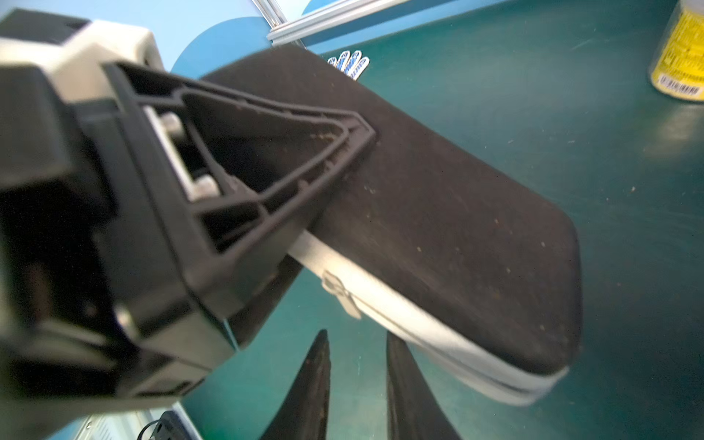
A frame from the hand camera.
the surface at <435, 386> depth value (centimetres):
23
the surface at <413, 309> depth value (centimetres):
9
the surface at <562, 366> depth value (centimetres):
8
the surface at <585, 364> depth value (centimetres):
19
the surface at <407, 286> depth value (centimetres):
9
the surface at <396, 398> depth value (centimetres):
7
